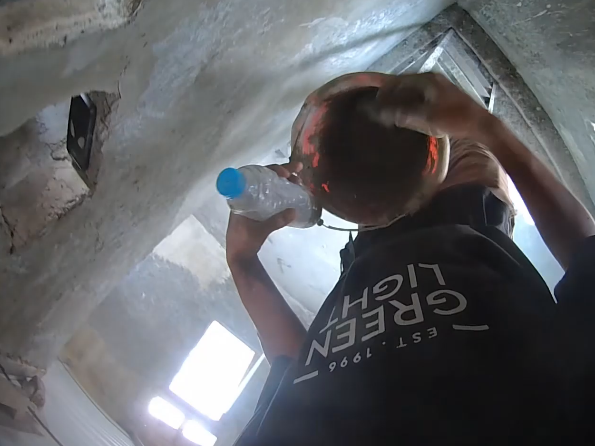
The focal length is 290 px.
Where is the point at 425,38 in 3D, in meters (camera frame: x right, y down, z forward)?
(0.902, -1.424, 1.756)

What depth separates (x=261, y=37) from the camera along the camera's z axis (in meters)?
0.53

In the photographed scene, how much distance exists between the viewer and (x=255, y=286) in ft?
1.40

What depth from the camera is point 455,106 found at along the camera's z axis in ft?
0.86

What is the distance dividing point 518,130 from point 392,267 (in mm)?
2437

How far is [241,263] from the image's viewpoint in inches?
16.30

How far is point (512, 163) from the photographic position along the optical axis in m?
0.26

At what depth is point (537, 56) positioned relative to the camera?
949 millimetres

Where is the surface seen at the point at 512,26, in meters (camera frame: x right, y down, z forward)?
(1.039, -1.042, 0.944)

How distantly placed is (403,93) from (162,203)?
3.224ft

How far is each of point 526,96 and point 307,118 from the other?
7.070 ft

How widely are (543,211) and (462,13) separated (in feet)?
7.16

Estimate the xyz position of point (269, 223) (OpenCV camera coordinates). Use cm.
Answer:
(-3.6, 0.1, 37.6)

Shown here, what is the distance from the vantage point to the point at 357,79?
0.43 meters

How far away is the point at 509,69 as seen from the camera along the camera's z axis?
1564 mm

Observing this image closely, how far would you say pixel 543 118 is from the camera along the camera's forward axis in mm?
1617
